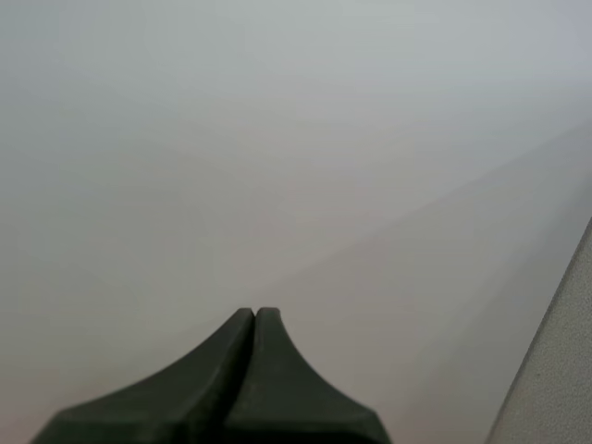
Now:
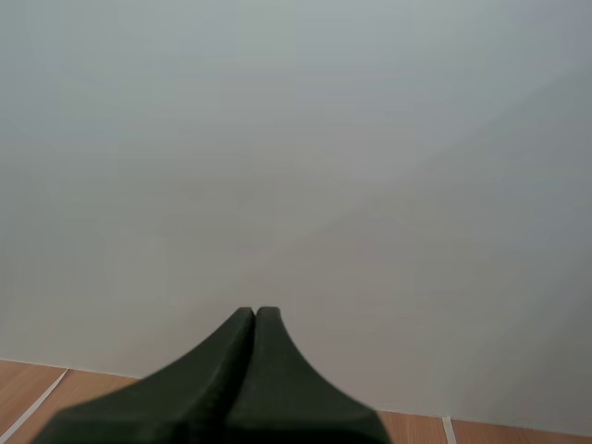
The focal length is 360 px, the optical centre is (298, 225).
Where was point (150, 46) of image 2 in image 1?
[37, 147]
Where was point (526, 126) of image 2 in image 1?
[394, 242]
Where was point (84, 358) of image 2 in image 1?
out of view
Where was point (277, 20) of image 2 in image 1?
[175, 139]
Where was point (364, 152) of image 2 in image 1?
[258, 254]
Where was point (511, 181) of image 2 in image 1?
[382, 283]
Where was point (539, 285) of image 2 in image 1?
[404, 359]
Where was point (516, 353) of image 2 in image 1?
[386, 410]
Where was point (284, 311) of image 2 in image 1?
hidden
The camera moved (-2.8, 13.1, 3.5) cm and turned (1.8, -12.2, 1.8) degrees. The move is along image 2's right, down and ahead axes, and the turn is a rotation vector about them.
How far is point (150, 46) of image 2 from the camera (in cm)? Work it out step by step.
Match in image 1: (37, 147)
Lens distortion: small
Corrected for the turn = (37, 147) rotated by (-1.8, 12.2, -1.8) degrees = (139, 173)
Disparity in y = 173 − 46 = 127 px
Pixels from centre = 173 − 225 = -52 px
Depth = (focal length × move down − pixels from centre × move ahead) / disparity = (360 × 13.1 − (-52) × 3.5) / 127 = (4716 − (-182)) / 127 = 4898 / 127 = 38.6 cm
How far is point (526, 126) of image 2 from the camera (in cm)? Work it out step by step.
Match in image 1: (394, 242)
Lens distortion: small
Corrected for the turn = (394, 242) rotated by (-1.8, 12.2, -1.8) degrees = (483, 251)
Disparity in y = 251 − 126 = 125 px
Pixels from centre = 251 − 225 = 26 px
Depth = (focal length × move down − pixels from centre × move ahead) / disparity = (360 × 13.1 − 26 × 3.5) / 125 = (4716 − 91) / 125 = 4625 / 125 = 37.0 cm
